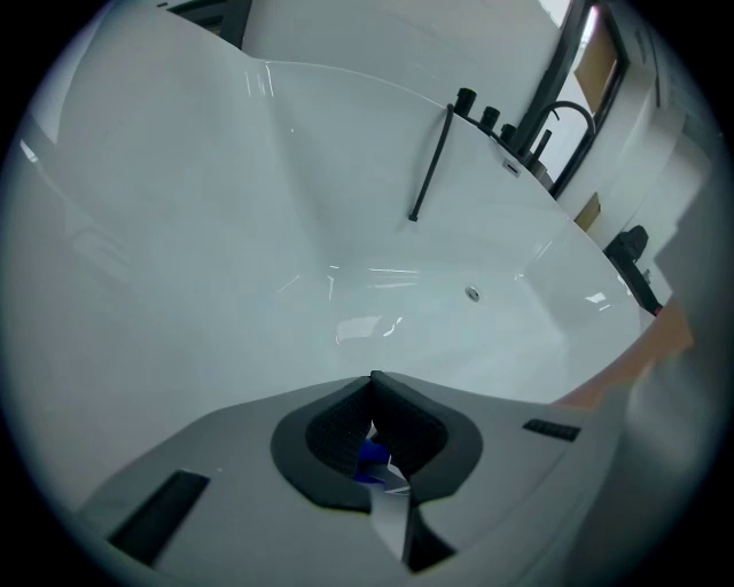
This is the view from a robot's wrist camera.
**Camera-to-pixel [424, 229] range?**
approximately 18 in

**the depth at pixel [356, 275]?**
approximately 18 in

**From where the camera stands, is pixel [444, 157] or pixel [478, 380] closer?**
pixel [444, 157]

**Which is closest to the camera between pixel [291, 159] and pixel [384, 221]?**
pixel [291, 159]

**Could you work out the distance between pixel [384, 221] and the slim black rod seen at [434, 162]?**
approximately 7 in

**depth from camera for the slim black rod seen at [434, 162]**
approximately 13 in

